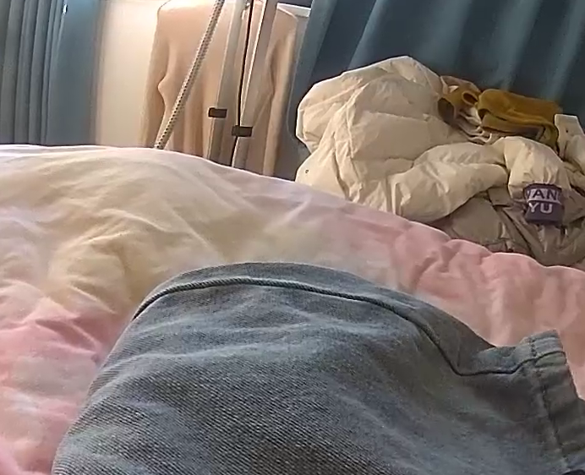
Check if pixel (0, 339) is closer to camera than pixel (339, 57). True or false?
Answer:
True
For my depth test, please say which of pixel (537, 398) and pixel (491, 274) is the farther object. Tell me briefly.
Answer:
Probably pixel (491, 274).
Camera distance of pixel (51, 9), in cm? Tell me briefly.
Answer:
Depth: 136.7 centimeters.
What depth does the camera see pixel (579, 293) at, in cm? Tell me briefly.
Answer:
Depth: 51.9 centimeters.
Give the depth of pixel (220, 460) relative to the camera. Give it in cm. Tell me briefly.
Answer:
14.0 centimeters.
